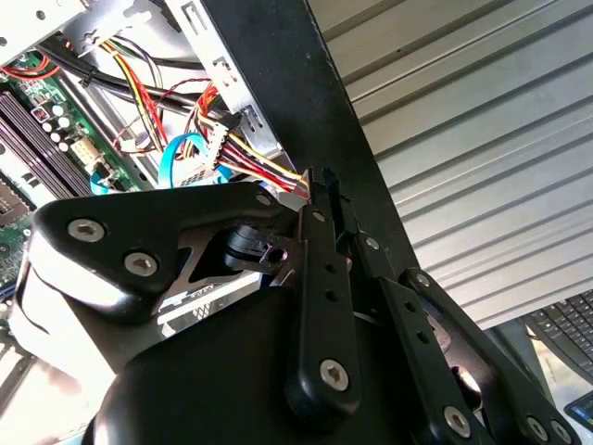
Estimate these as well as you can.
The surface at (298, 375): more than 50 mm from the lens or not? Yes.
quick q: the surface at (40, 363) farther from cam than the surface at (100, 265)? Yes.
Estimate depth: the surface at (281, 307). 83 mm.
Which is closer to the camera if you compare the surface at (424, 418) and the surface at (427, 150)? The surface at (424, 418).
Looking at this photo, what's the depth of the surface at (401, 241)? 193 mm.
Between the surface at (401, 241) and the surface at (281, 307), how far is it? 125 mm.
I'd like to know the distance between the surface at (40, 363) and the surface at (424, 418). 468 mm.
What is the Euclidean distance between the surface at (100, 265) and the surface at (427, 150)? 340 mm.
